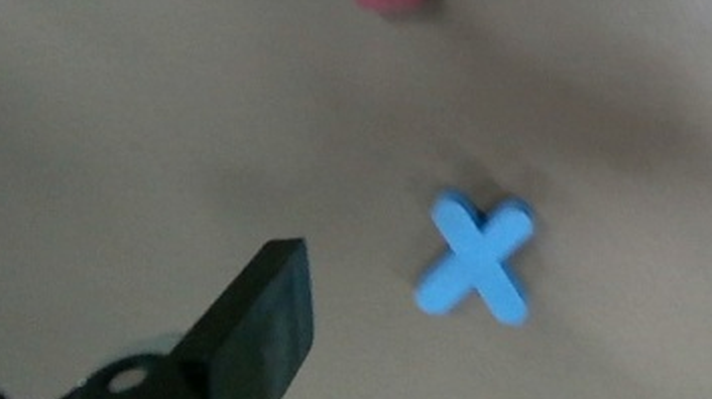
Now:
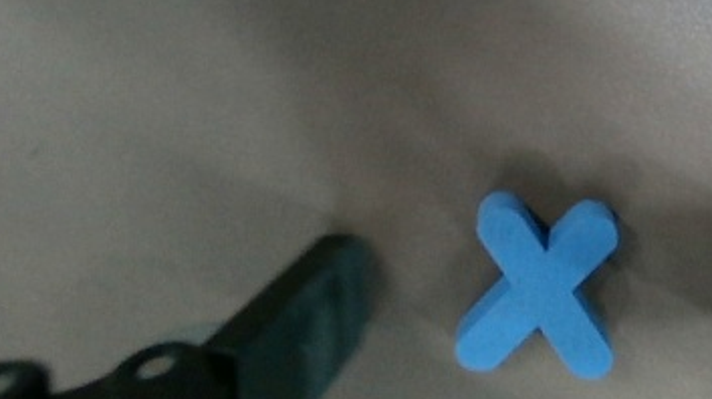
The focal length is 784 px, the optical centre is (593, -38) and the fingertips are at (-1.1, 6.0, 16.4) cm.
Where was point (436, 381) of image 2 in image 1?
[402, 319]
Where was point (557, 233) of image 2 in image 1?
[489, 221]
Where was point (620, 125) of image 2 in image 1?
[539, 147]
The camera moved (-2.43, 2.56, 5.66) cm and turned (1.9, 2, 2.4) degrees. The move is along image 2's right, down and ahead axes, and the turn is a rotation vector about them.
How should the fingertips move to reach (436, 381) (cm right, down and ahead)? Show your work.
Match in image 1: (402, 319)
Lens distortion: small
Without the rotation = (402, 319) rotated by (-1.9, -2, -2.4) degrees = (386, 363)
Parallax in x = 386 - 436 = -50 px
Pixels from centre = 386 - 593 = -207 px
Depth = (focal length · move right - pixels from centre · move ahead) / parallax = (784 · (-2.43) - (-207) · 5.66) / (-50) = (-1905.12 - (-1171.62)) / (-50) = -733.5 / (-50) = 14.7 cm
Right of the camera = (x - centre x) · depth / focal length = (436 - 593) · 14.7 / 784 = -2.9 cm
Down from the camera = (y - centre y) · depth / focal length = (381 - (-38)) · 14.7 / 784 = 7.9 cm
From the fingertips = (right, down, depth) - fingertips = (-2.9, 7.9, 14.7) - (-1.1, 6.0, 16.4) = (-1.8, 1.9, -1.7) cm
Would the fingertips close on that exact spot? no
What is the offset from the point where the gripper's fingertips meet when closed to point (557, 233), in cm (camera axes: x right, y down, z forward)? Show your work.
Match in image 1: (489, 221)
Lens distortion: small
Without the rotation = (489, 221) rotated by (-1.9, -2, -2.4) degrees = (471, 256)
Parallax in x = 471 - 557 = -86 px
Pixels from centre = 471 - 593 = -122 px
Depth = (focal length · move right - pixels from centre · move ahead) / parallax = (784 · (-2.43) - (-122) · 5.66) / (-86) = (-1905.12 - (-690.52)) / (-86) = -1214.6 / (-86) = 14.1 cm
Right of the camera = (x - centre x) · depth / focal length = (557 - 593) · 14.1 / 784 = -0.6 cm
Down from the camera = (y - centre y) · depth / focal length = (233 - (-38)) · 14.1 / 784 = 4.9 cm
From the fingertips = (right, down, depth) - fingertips = (-0.6, 4.9, 14.1) - (-1.1, 6.0, 16.4) = (0.5, -1.1, -2.3) cm
Would the fingertips close on that exact spot? maybe
